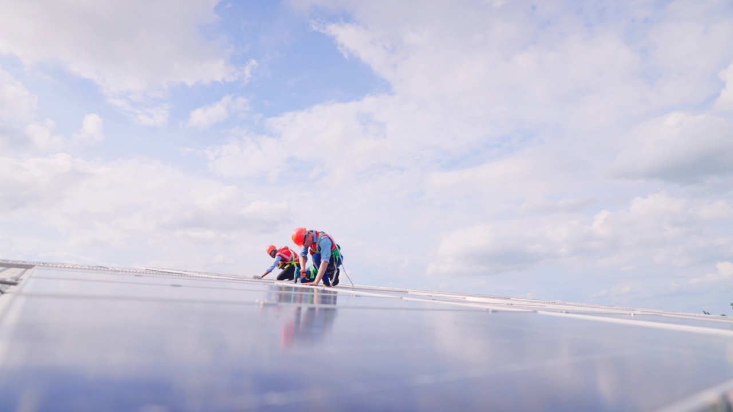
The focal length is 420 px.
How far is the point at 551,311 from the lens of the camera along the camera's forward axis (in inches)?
265

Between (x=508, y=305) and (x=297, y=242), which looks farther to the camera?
(x=297, y=242)

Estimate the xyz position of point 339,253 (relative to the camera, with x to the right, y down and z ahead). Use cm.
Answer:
(-75, 130, 1145)

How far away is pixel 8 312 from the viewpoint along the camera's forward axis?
250 centimetres

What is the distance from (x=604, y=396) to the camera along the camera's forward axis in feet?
5.47

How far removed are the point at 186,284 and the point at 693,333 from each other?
286 inches

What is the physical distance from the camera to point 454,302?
7.75 metres

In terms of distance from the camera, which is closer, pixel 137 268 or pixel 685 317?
pixel 685 317

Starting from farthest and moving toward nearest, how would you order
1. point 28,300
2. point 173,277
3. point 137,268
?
1. point 137,268
2. point 173,277
3. point 28,300

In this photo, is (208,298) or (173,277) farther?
(173,277)

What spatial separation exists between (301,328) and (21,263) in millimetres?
16630

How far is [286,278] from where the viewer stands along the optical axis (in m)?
15.0

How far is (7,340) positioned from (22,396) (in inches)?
33.0

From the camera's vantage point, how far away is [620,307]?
1365 cm

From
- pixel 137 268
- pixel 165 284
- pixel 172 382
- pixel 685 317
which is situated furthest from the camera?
pixel 137 268

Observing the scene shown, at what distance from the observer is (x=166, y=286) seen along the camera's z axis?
642 centimetres

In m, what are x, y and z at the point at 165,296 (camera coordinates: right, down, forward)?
(-2.18, 0.98, 4.51)

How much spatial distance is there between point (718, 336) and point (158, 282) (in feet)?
26.4

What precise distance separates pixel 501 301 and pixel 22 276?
9.56 meters

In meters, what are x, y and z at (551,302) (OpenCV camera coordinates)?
(5.88, 3.09, 13.24)

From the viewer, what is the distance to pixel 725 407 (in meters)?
1.53

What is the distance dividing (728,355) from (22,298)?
17.3ft

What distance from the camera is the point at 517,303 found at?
1010 cm
